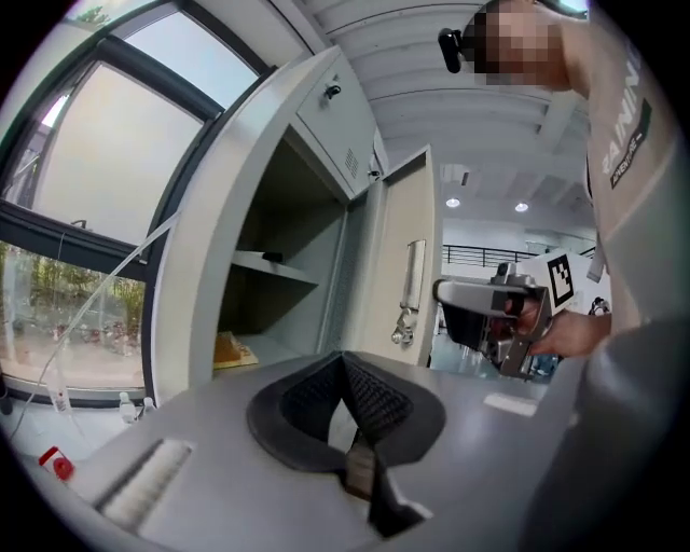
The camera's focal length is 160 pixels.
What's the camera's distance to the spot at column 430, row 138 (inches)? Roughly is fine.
I'd say 51 inches.

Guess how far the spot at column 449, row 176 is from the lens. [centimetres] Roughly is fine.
I'd estimate 446 centimetres.

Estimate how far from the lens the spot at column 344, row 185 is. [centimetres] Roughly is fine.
The spot at column 344, row 185 sits about 36 centimetres away.

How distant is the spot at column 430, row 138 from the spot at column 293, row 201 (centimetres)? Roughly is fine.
Somewhere around 183 centimetres.

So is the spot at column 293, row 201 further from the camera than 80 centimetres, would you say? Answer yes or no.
no

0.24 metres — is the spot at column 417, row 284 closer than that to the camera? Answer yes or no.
yes

